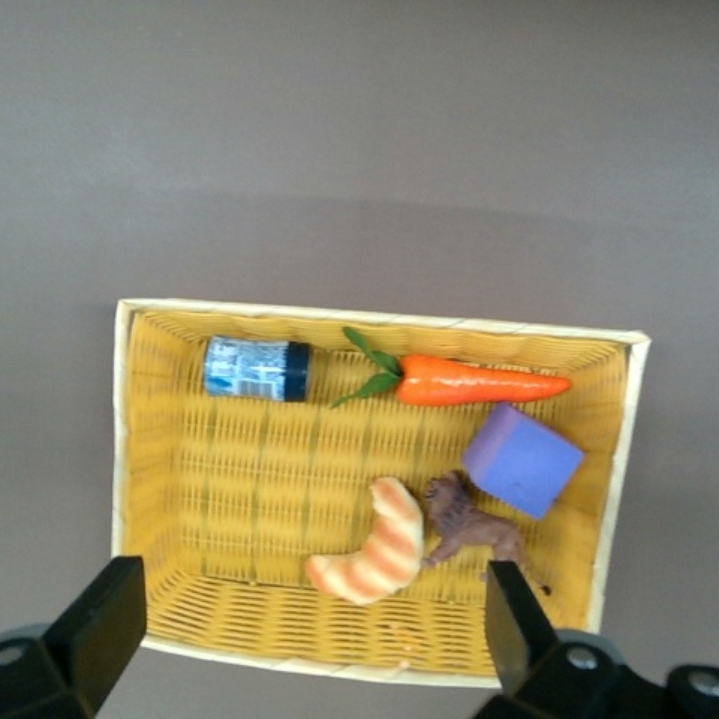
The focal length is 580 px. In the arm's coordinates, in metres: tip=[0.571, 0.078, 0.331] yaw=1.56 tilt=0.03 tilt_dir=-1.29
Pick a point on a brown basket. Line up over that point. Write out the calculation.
Brown basket: pixel (241, 487)
Going straight down, the gripper lands at: (354, 385)
Offset right in the image ≈ -0.098 m
Offset up in the image ≈ -0.090 m
Image right, in the arm's axes = (cos(yaw), sin(yaw)) = (cos(1.56), sin(1.56)) = (0.011, 1.000)
Image up, in the arm's axes = (-sin(yaw), cos(yaw)) = (-1.000, 0.011)
Move = offset right · image right + offset up · image up = -0.098 · (0.011, 1.000) + (-0.090) · (-1.000, 0.011) = (0.089, -0.099) m
New position = tip + move = (0.571, 0.078) + (0.089, -0.099) = (0.660, -0.021) m
Distance to move = √(0.089² + (-0.099)²) = 0.133 m
Lined up to begin with (within 0.02 m)? 0.133 ≥ 0.02, so no
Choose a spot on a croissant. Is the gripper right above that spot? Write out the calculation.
Croissant: pixel (367, 575)
Going straight down, the gripper lands at: (354, 385)
Offset right in the image ≈ 0.011 m
Offset up in the image ≈ -0.157 m
Image right, in the arm's axes = (cos(yaw), sin(yaw)) = (cos(1.56), sin(1.56)) = (0.011, 1.000)
Image up, in the arm's axes = (-sin(yaw), cos(yaw)) = (-1.000, 0.011)
Move = offset right · image right + offset up · image up = 0.011 · (0.011, 1.000) + (-0.157) · (-1.000, 0.011) = (0.157, 0.009) m
New position = tip + move = (0.571, 0.078) + (0.157, 0.009) = (0.728, 0.087) m
Distance to move = √(0.157² + 0.009²) = 0.157 m
Lined up (within 0.02 m)? 0.157 ≥ 0.02, so no
